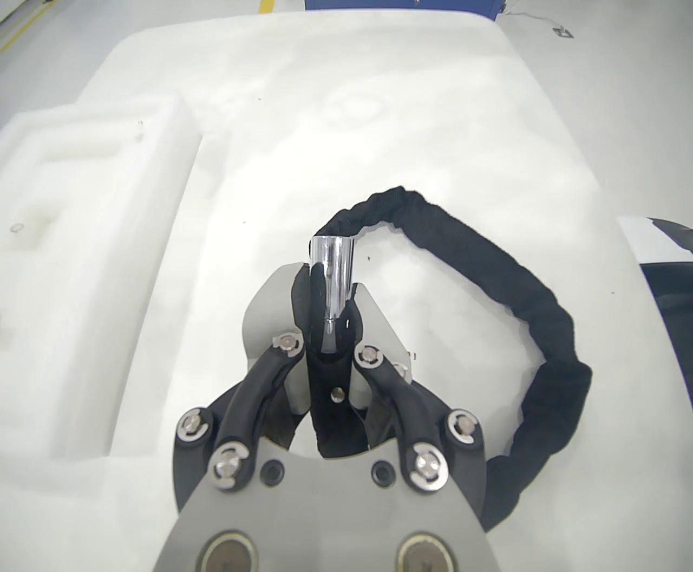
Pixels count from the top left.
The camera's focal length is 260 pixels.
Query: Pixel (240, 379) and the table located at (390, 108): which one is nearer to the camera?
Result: pixel (240, 379)
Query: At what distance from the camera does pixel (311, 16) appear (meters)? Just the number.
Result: 0.369
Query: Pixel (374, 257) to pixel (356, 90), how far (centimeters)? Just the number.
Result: 22.4
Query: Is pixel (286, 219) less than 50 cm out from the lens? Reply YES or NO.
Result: YES
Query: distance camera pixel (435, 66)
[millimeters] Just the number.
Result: 310
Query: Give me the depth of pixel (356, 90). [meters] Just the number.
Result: 0.293
